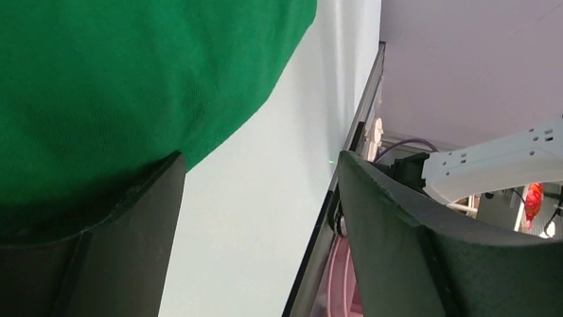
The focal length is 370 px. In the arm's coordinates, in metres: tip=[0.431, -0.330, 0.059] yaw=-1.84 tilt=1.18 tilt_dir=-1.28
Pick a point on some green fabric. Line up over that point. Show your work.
Green fabric: at (132, 19)
Spot straight below the gripper: (195, 138)
Error right in the picture ≈ -0.032 m
Error up in the picture ≈ 0.055 m
Picture right, in the arm's axes = (cos(yaw), sin(yaw)) = (cos(-1.84), sin(-1.84)) = (-0.266, -0.964)
Picture up, in the arm's axes = (-sin(yaw), cos(yaw)) = (0.964, -0.266)
Move = error right × picture right + error up × picture up = -0.032 × (-0.266, -0.964) + 0.055 × (0.964, -0.266) = (0.062, 0.016) m
New position = tip + move = (0.431, -0.330) + (0.062, 0.016) = (0.493, -0.314) m
Distance to move = √(0.062² + 0.016²) = 0.064 m
Lined up already (within 0.02 m)? 0.064 ≥ 0.02, so no
